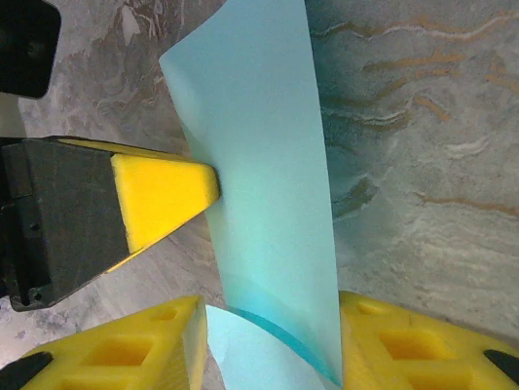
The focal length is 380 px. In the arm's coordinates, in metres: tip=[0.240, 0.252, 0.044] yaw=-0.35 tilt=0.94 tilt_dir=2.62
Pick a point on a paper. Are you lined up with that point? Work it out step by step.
Paper: at (240, 79)
Spot straight below the gripper: (334, 277)
Gap right in the picture ≈ -0.042 m
Gap up in the picture ≈ 0.053 m
Picture right, in the arm's axes = (cos(yaw), sin(yaw)) = (cos(-0.35), sin(-0.35)) = (0.939, -0.343)
Picture up, in the arm's axes = (-sin(yaw), cos(yaw)) = (0.343, 0.939)
Move = gap right * picture right + gap up * picture up = -0.042 * (0.939, -0.343) + 0.053 * (0.343, 0.939) = (-0.021, 0.064) m
Target = tip + move = (0.240, 0.252) + (-0.021, 0.064) = (0.219, 0.316) m
Distance to move = sqrt((-0.021)^2 + 0.064^2) = 0.067 m
Lined up (within 0.02 m)? 0.067 >= 0.02, so no
